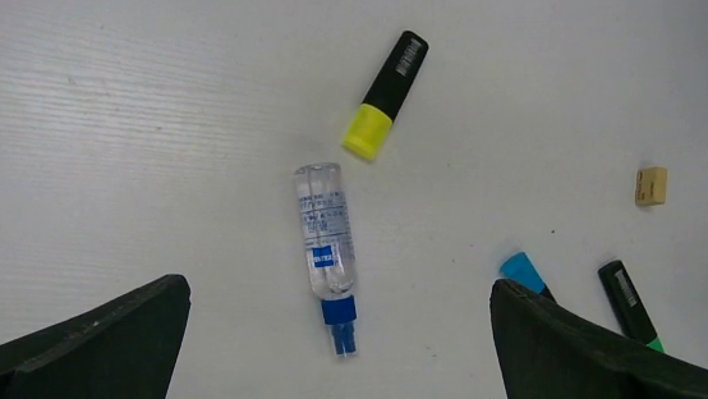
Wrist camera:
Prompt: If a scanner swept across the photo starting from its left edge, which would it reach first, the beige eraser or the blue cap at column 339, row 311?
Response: the blue cap

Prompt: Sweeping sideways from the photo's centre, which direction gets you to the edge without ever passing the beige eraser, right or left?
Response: left

